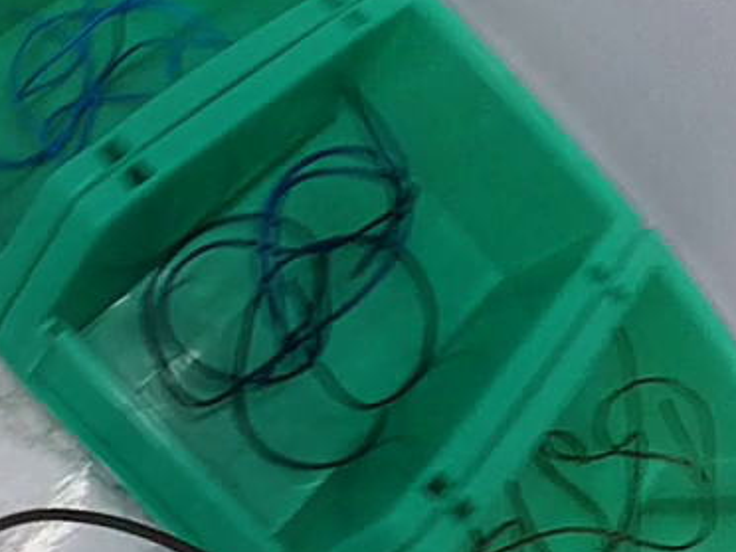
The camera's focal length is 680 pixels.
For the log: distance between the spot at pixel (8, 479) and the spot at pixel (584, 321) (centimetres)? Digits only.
19.5
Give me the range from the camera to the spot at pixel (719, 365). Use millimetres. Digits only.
229
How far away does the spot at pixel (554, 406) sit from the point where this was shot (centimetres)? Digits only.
19.0
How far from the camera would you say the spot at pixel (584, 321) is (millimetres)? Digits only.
204
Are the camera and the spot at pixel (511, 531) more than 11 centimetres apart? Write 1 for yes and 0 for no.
1
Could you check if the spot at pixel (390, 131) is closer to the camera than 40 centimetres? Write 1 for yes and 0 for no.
1
